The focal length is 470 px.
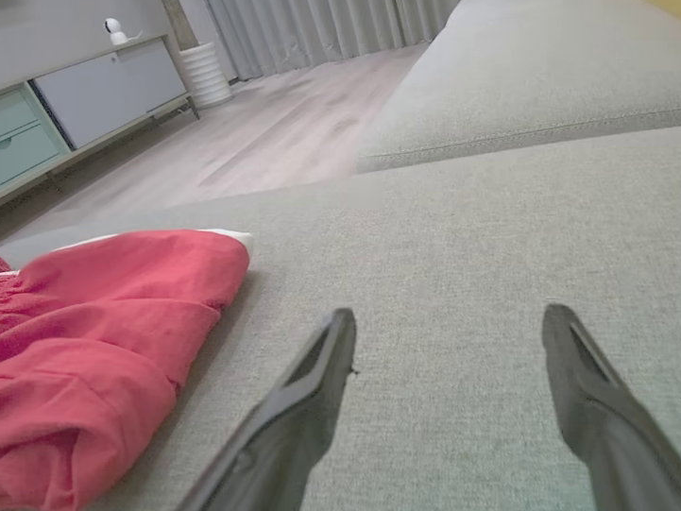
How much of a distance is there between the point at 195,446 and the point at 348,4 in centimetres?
382.3

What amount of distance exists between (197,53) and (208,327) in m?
3.36

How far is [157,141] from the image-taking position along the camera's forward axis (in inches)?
114.42

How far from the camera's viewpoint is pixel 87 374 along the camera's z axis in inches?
8.24

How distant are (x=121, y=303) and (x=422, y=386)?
6.03 inches

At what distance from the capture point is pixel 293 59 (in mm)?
3884

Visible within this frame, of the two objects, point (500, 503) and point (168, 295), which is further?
point (168, 295)

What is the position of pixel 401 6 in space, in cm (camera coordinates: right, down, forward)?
(44.2, -178.1, 340.7)

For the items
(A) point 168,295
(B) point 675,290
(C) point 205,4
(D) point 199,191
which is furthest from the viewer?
(C) point 205,4

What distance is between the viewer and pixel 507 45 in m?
0.78

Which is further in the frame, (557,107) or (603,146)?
(557,107)

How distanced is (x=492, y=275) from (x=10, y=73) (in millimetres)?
2894

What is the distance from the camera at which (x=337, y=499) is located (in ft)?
0.54

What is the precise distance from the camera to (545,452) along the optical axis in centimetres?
14.8

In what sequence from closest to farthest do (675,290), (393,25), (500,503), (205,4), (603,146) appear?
1. (500,503)
2. (675,290)
3. (603,146)
4. (393,25)
5. (205,4)

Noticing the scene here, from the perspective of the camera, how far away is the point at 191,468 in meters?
0.20

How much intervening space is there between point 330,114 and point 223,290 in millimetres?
2186

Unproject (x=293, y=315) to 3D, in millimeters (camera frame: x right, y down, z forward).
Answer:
(-24, 32, 261)

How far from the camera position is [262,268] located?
0.32m

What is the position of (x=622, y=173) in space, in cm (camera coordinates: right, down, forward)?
(18.6, -5.6, 28.3)

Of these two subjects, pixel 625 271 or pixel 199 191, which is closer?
pixel 625 271

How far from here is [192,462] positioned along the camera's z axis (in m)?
0.20

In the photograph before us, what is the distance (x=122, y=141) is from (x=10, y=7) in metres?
0.78
